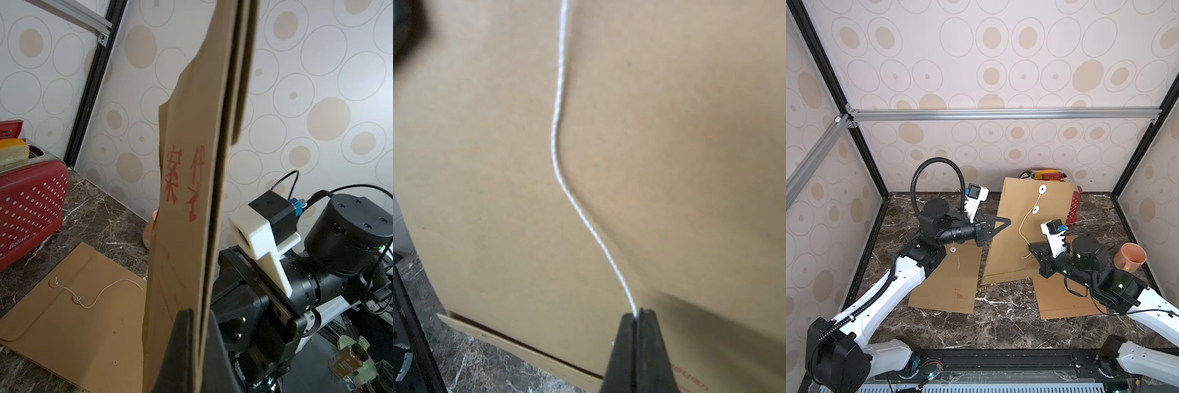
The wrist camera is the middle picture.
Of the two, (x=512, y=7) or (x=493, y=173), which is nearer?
(x=512, y=7)

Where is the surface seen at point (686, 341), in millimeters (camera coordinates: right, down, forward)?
(40, 56, 92)

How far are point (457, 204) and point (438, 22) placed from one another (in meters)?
0.071

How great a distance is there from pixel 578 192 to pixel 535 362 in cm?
14.8

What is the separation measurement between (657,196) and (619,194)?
0.045 feet

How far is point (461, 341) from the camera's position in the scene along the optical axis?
446 millimetres

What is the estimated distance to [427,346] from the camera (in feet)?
1.527

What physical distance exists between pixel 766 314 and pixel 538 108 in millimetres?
97

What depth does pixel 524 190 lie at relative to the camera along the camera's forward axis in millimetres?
101

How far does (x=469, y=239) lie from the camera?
0.137 m

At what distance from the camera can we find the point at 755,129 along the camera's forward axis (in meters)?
0.053

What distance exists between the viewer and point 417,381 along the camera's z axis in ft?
1.398

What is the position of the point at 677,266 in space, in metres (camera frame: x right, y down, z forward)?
(0.033, 0.024, 0.083)

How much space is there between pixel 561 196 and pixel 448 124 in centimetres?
4.8

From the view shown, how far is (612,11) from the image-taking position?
59 mm

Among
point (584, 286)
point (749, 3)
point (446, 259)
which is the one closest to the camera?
point (749, 3)

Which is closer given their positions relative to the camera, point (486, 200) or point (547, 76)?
point (547, 76)

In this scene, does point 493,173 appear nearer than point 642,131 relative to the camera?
No

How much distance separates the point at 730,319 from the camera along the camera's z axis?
76mm

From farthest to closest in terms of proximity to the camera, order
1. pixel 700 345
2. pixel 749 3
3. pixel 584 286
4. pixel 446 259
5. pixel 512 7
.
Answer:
1. pixel 446 259
2. pixel 584 286
3. pixel 700 345
4. pixel 512 7
5. pixel 749 3

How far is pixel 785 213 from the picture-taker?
57 millimetres

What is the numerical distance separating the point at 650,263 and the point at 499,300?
10.6cm

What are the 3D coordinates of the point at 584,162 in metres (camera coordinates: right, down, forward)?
(-0.001, -0.011, 0.082)
